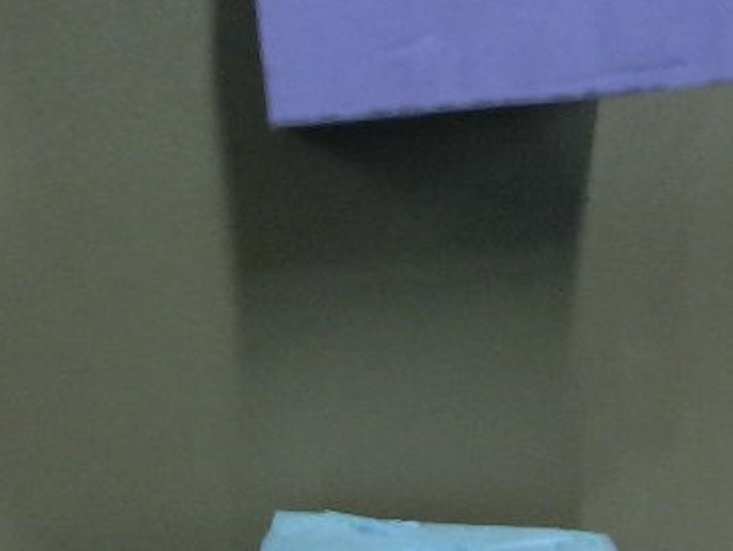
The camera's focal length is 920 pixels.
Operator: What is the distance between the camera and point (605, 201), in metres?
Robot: About 0.171 metres from the camera.
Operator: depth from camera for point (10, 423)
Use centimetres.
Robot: Roughly 16.9 centimetres.
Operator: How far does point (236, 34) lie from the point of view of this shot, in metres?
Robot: It's 0.161 metres away.
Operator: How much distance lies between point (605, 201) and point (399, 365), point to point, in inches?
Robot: My estimate is 1.9 inches.
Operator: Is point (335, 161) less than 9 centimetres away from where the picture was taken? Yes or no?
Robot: no
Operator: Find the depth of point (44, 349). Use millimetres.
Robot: It's roughly 167 millimetres from the lens.
